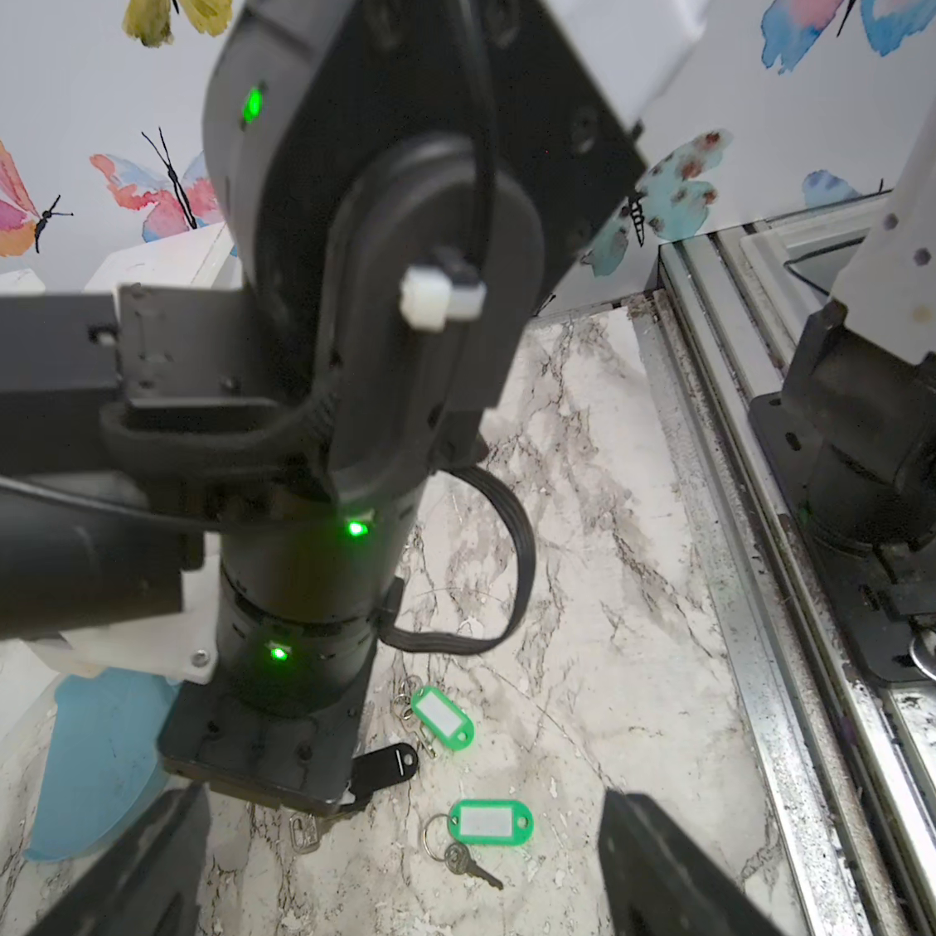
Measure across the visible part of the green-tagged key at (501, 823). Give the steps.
Physical size ≈ 4.8 cm
Opposite edges: (448, 822), (533, 824)
Apparent size = √((533 - 448)² + (824 - 822)²) = 85 px
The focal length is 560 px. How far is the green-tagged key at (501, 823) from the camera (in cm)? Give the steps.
Depth = focal length · physical size / apparent size = 560 · 4.8 / 85 = 31.6 cm
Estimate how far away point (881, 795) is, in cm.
27.7
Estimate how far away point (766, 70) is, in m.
0.45
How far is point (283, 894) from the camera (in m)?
0.33
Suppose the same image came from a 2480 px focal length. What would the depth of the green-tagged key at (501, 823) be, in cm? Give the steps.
Depth = focal length · physical size / apparent size = 2480 · 4.8 / 85 = 140.0 cm
